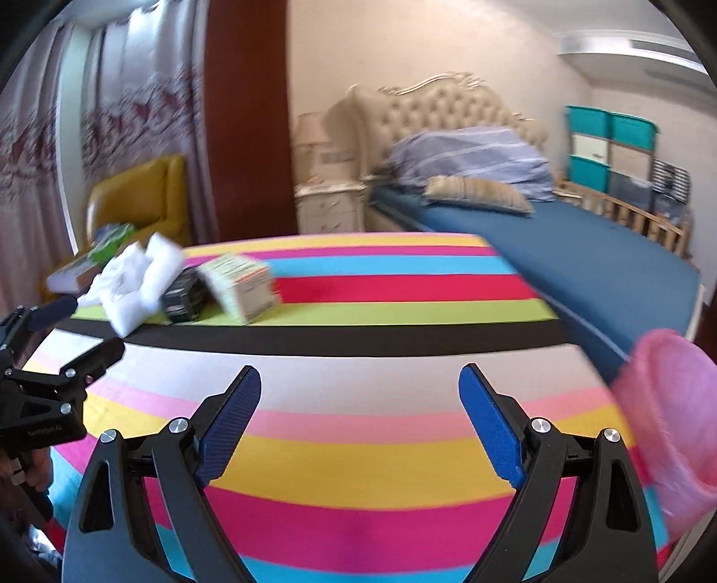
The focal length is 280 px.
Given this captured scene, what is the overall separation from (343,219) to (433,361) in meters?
1.557

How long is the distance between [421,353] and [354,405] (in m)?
0.076

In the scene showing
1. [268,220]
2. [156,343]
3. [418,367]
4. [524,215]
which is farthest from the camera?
[524,215]

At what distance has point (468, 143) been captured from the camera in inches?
56.82

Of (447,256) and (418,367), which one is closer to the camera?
(418,367)

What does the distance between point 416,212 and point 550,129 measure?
7.796 ft

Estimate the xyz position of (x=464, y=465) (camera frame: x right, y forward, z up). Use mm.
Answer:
(63, 137, -103)

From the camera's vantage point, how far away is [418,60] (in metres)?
1.538

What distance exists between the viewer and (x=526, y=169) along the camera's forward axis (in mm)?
1472

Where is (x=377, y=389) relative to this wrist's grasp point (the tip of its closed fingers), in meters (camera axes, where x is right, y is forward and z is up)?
(0.011, 0.068, -0.033)

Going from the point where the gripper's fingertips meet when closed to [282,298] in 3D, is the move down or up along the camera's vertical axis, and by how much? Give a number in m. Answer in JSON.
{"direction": "up", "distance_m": 0.034}

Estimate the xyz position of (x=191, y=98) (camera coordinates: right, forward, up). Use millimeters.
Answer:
(-1083, 1165, 1251)

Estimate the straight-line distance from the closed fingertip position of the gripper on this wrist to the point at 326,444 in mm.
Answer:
69

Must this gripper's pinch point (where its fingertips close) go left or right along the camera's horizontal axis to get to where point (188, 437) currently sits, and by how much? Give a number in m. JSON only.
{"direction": "left", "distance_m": 0.052}

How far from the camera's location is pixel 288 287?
1.100ft

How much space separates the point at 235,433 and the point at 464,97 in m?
2.427

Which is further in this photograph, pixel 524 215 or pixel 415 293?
pixel 524 215

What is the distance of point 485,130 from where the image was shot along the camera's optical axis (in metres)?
1.516

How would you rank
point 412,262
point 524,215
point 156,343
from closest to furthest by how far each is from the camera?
point 156,343, point 412,262, point 524,215

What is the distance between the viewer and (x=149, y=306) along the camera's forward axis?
0.865ft

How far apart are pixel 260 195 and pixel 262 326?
23.93 inches

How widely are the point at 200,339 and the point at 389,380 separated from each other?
19.3 cm

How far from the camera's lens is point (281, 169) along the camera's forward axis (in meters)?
0.721

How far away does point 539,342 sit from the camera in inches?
8.89

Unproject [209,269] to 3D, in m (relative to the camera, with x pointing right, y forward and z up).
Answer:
(-0.172, 0.279, 0.030)

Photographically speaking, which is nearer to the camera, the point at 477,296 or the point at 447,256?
the point at 477,296

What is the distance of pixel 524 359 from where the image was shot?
0.688ft
